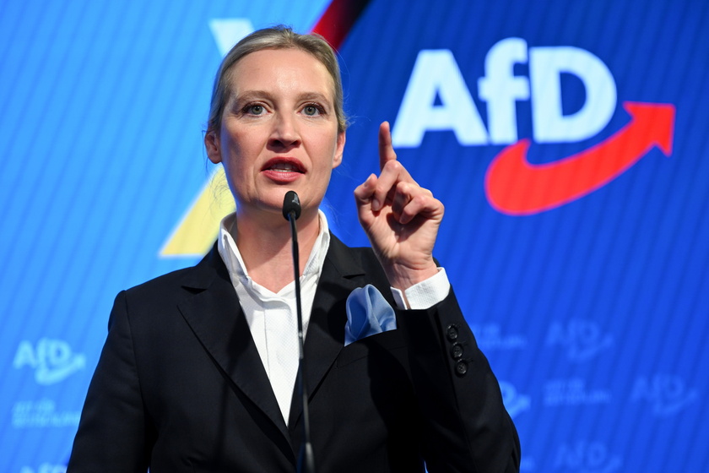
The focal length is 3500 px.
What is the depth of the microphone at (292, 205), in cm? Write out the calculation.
Edge pixels: (290, 190), (294, 219)
Physical span across the view: about 3.0 cm
Span in the image = sqrt((294 - 290)^2 + (219 - 190)^2) = 29 px
Distance from the camera = focal length * physical span / span in the image = 3500 * 3.0 / 29 = 362.1 cm
